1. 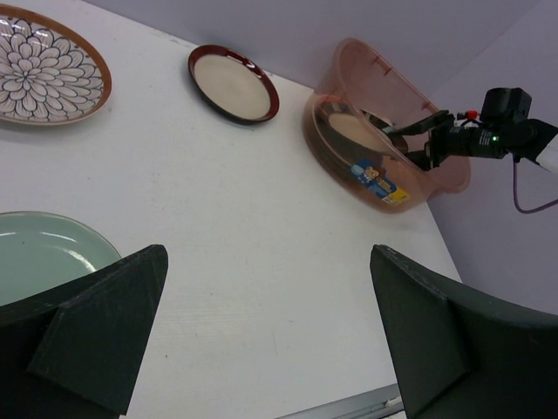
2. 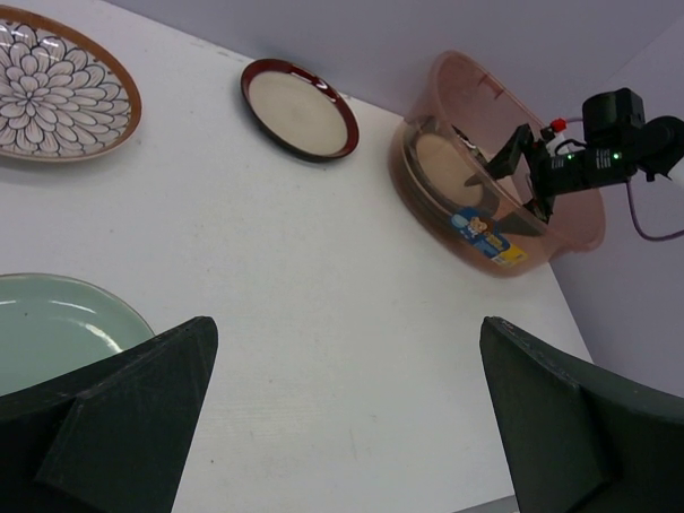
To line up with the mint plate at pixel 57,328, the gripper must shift left.
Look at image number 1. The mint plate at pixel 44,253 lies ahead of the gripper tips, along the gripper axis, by 0.116 metres.
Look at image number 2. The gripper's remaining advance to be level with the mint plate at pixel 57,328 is 0.116 metres.
